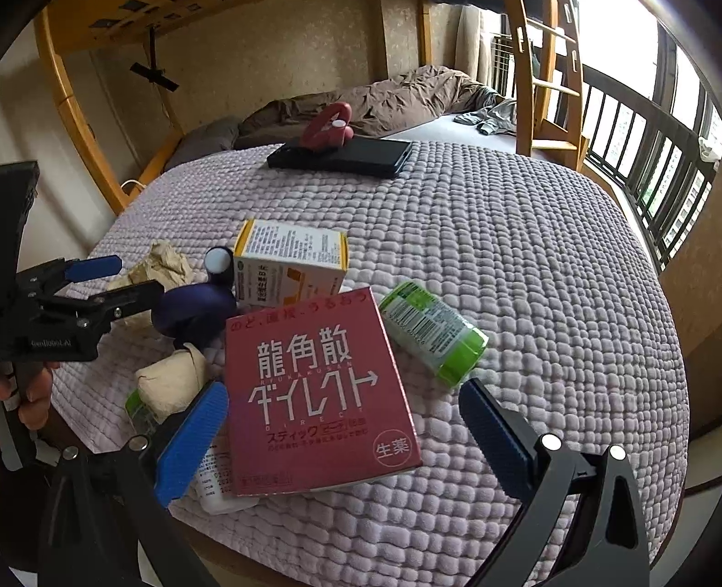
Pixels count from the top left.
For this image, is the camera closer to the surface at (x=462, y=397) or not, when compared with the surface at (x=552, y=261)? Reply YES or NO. YES
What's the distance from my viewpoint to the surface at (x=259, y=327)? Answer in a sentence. The distance from the camera to the surface at (x=259, y=327) is 123 mm.
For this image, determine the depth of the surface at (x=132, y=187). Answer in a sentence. The depth of the surface at (x=132, y=187) is 865 mm.
